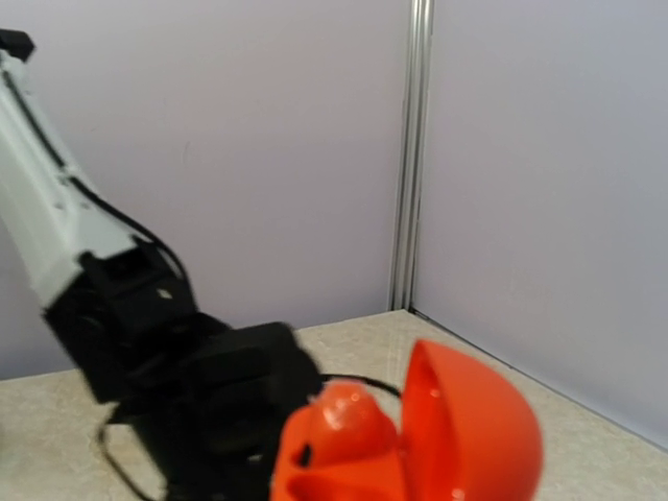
<question>Has the open case @ 459,438 got more than 45 mm of space between it and the camera? (Y/N)</question>
<answer>Y</answer>
<question>Which of pixel 337,55 or pixel 424,295 is the shorter distance from the camera?</question>
<answer>Pixel 337,55</answer>
<question>Estimate how far from the lens pixel 341,152 is.</question>
<answer>904 mm</answer>
<question>depth check: pixel 416,273 vs pixel 113,470, which is farther</question>
<answer>Pixel 416,273</answer>
<question>From where this photo was taken, how far away is pixel 278,66?</question>
<answer>803 mm</answer>
